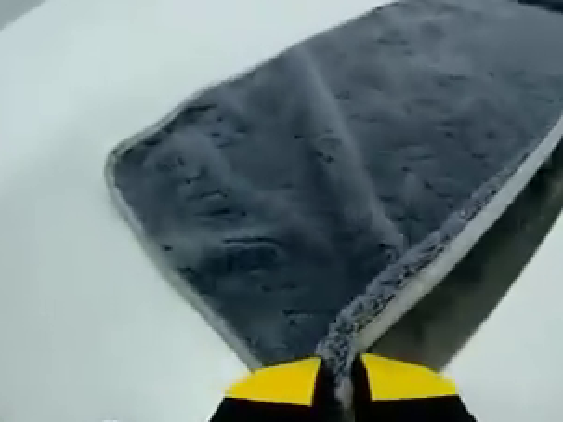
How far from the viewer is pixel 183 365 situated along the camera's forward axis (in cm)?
20.8

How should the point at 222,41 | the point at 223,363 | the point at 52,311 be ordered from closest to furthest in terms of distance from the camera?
the point at 223,363 → the point at 52,311 → the point at 222,41

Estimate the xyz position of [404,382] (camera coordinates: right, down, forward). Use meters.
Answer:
(0.029, 0.044, 0.089)

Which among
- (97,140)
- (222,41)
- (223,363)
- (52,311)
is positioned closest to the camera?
(223,363)

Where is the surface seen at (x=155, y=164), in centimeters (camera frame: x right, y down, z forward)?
(-9.8, -3.3, 28.9)

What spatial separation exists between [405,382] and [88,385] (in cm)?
20.5

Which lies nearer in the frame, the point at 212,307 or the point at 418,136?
the point at 212,307

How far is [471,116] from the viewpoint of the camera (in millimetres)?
267

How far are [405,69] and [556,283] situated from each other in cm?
21.3

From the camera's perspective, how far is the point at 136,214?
0.876ft

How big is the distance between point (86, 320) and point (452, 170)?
10.51 inches

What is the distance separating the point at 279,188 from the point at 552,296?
183mm

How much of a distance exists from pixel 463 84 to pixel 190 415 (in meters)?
0.310

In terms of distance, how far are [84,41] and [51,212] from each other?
339 millimetres

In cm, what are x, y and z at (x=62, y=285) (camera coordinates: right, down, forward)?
(-16.4, 5.6, 25.4)

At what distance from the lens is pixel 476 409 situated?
161mm

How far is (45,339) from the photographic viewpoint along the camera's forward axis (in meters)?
0.230

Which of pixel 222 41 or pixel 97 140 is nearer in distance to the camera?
pixel 97 140

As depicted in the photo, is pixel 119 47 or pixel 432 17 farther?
pixel 119 47

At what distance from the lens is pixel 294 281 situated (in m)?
0.219

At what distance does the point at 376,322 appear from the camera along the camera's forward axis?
5.01 inches

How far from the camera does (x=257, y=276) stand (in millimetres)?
224

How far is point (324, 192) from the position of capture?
248mm
